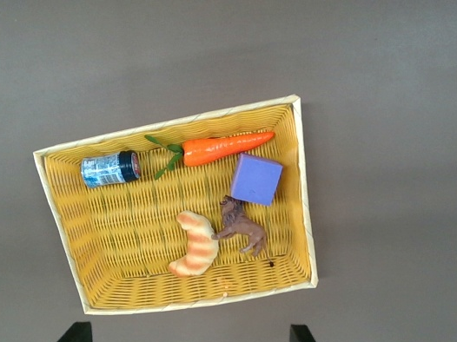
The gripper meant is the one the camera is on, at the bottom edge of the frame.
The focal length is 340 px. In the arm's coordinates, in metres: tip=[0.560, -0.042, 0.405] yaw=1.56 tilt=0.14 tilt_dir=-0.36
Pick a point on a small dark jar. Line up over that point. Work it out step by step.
Small dark jar: pixel (108, 167)
Spot straight below the gripper: (219, 186)
Gap right in the picture ≈ -0.164 m
Gap up in the picture ≈ 0.037 m
Picture right, in the arm's axes = (cos(yaw), sin(yaw)) = (cos(1.56), sin(1.56)) = (0.011, 1.000)
Picture up, in the arm's axes = (-sin(yaw), cos(yaw)) = (-1.000, 0.011)
Move = gap right × picture right + gap up × picture up = -0.164 × (0.011, 1.000) + 0.037 × (-1.000, 0.011) = (-0.039, -0.164) m
Target = tip + move = (0.560, -0.042) + (-0.039, -0.164) = (0.521, -0.206) m
Distance to move = √((-0.039)² + (-0.164)²) = 0.169 m
Lined up already (within 0.02 m)? 0.169 ≥ 0.02, so no
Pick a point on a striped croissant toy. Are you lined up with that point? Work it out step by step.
Striped croissant toy: pixel (194, 243)
Spot straight below the gripper: (219, 186)
Gap right in the picture ≈ -0.040 m
Gap up in the picture ≈ -0.088 m
Picture right, in the arm's axes = (cos(yaw), sin(yaw)) = (cos(1.56), sin(1.56)) = (0.011, 1.000)
Picture up, in the arm's axes = (-sin(yaw), cos(yaw)) = (-1.000, 0.011)
Move = gap right × picture right + gap up × picture up = -0.040 × (0.011, 1.000) + (-0.088) × (-1.000, 0.011) = (0.088, -0.041) m
Target = tip + move = (0.560, -0.042) + (0.088, -0.041) = (0.648, -0.083) m
Distance to move = √(0.088² + (-0.041)²) = 0.097 m
Lined up (within 0.02 m)? 0.097 ≥ 0.02, so no
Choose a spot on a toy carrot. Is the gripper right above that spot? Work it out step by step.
Toy carrot: pixel (223, 147)
Spot straight below the gripper: (219, 186)
Gap right in the picture ≈ 0.008 m
Gap up in the picture ≈ 0.065 m
Picture right, in the arm's axes = (cos(yaw), sin(yaw)) = (cos(1.56), sin(1.56)) = (0.011, 1.000)
Picture up, in the arm's axes = (-sin(yaw), cos(yaw)) = (-1.000, 0.011)
Move = gap right × picture right + gap up × picture up = 0.008 × (0.011, 1.000) + 0.065 × (-1.000, 0.011) = (-0.065, 0.009) m
Target = tip + move = (0.560, -0.042) + (-0.065, 0.009) = (0.495, -0.033) m
Distance to move = √((-0.065)² + 0.009²) = 0.066 m
Lined up (within 0.02 m)? 0.066 ≥ 0.02, so no
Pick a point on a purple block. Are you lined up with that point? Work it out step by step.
Purple block: pixel (254, 179)
Spot straight below the gripper: (219, 186)
Gap right in the picture ≈ 0.054 m
Gap up in the picture ≈ 0.022 m
Picture right, in the arm's axes = (cos(yaw), sin(yaw)) = (cos(1.56), sin(1.56)) = (0.011, 1.000)
Picture up, in the arm's axes = (-sin(yaw), cos(yaw)) = (-1.000, 0.011)
Move = gap right × picture right + gap up × picture up = 0.054 × (0.011, 1.000) + 0.022 × (-1.000, 0.011) = (-0.021, 0.054) m
Target = tip + move = (0.560, -0.042) + (-0.021, 0.054) = (0.539, 0.012) m
Distance to move = √((-0.021)² + 0.054²) = 0.058 m
Lined up (within 0.02 m)? 0.058 ≥ 0.02, so no
